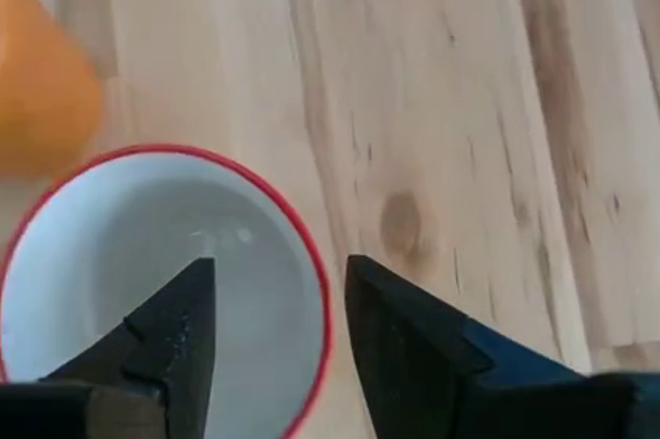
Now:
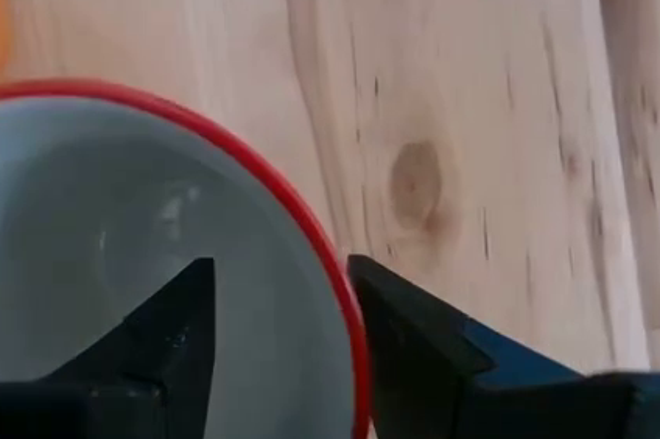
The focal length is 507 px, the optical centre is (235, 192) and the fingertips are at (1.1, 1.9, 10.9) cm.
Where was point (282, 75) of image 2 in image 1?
[299, 144]
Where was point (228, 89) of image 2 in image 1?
[258, 152]
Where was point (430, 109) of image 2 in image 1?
[411, 168]
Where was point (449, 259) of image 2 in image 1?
[427, 284]
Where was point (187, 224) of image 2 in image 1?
[225, 249]
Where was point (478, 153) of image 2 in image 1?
[449, 202]
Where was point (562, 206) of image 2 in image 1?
[516, 245]
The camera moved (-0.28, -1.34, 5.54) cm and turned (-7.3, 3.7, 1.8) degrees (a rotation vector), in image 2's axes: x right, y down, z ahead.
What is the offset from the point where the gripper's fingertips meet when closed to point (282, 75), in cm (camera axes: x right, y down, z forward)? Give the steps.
In image 1: (299, 144)
Lens distortion: small
Corrected for the turn = (299, 144) rotated by (7.3, -3.7, -1.8) degrees = (264, 77)
Disparity in x = 264 - 282 = -18 px
Pixels from centre = 264 - 235 = 29 px
Depth = (focal length * move right - pixels from centre * move ahead) / disparity = (507 * (-0.28) - 29 * 5.54) / (-18) = (-141.96 - 160.66) / (-18) = -302.62 / (-18) = 16.8 cm
Right of the camera = (x - centre x) * depth / focal length = (282 - 235) * 16.8 / 507 = 1.6 cm
Down from the camera = (y - centre y) * depth / focal length = (75 - 192) * 16.8 / 507 = -3.9 cm
From the fingertips = (right, down, depth) - fingertips = (1.6, -3.9, 16.8) - (1.1, 1.9, 10.9) = (0.5, -5.8, 5.9) cm
Would closing now pinch that exact spot? no
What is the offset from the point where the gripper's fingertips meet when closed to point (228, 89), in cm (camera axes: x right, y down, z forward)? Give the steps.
In image 1: (258, 152)
Lens distortion: small
Corrected for the turn = (258, 152) rotated by (7.3, -3.7, -1.8) degrees = (223, 86)
Disparity in x = 223 - 228 = -5 px, too small to triangulate
Depth ~ 17.1 cm
Right of the camera = (x - centre x) * depth / focal length = (228 - 235) * 17.1 / 507 = -0.2 cm
Down from the camera = (y - centre y) * depth / focal length = (89 - 192) * 17.1 / 507 = -3.5 cm
From the fingertips = (right, down, depth) - fingertips = (-0.2, -3.5, 17.1) - (1.1, 1.9, 10.9) = (-1.3, -5.4, 6.2) cm
Would closing now pinch that exact spot? no
